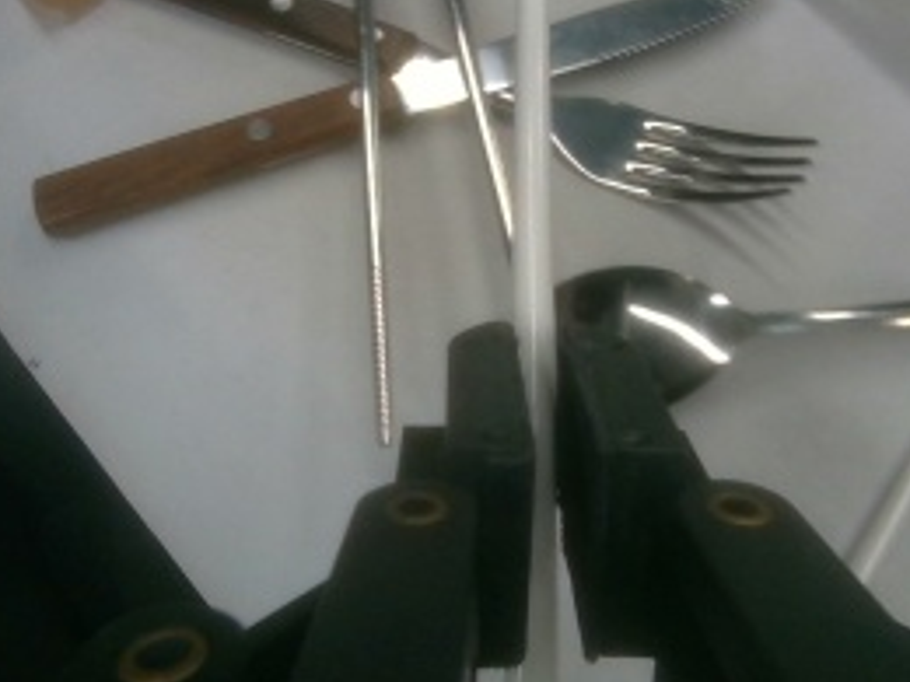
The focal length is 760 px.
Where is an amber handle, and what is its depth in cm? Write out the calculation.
Pixel: (166, 169)
Opposite edges: (35, 211), (359, 111)
Size in pixels = √((359 - 35)² + (211 - 111)²) = 339 px
Real size ≈ 8.6 cm
Distance = focal length × real size / size in pixels = 760 × 8.6 / 339 = 19.3 cm
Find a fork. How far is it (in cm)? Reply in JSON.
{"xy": [663, 159], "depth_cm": 19.6}
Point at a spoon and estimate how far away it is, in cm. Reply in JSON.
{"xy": [677, 320], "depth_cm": 18.0}
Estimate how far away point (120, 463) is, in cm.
18.7
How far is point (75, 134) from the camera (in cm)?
20.8
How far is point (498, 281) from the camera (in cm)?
19.4
